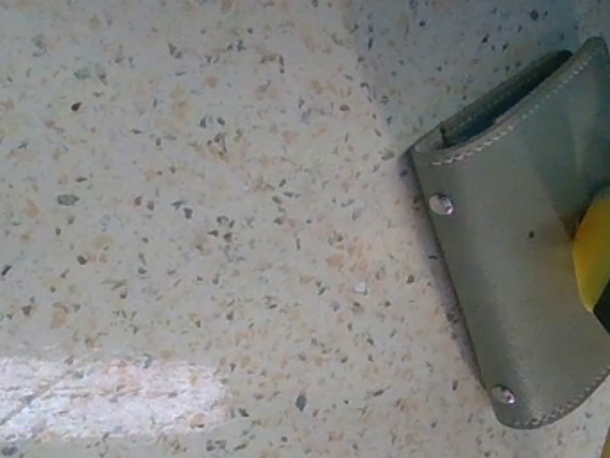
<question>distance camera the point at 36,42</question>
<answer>~13.6 cm</answer>
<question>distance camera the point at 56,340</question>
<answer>~15.2 cm</answer>
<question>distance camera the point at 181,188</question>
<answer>~16.2 cm</answer>
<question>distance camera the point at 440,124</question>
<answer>~20.5 cm</answer>
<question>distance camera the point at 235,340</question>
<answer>~18.0 cm</answer>
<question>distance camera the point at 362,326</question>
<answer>~20.5 cm</answer>
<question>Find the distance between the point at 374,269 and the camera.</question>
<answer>~20.3 cm</answer>
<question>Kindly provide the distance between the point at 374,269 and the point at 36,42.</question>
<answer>~11.1 cm</answer>
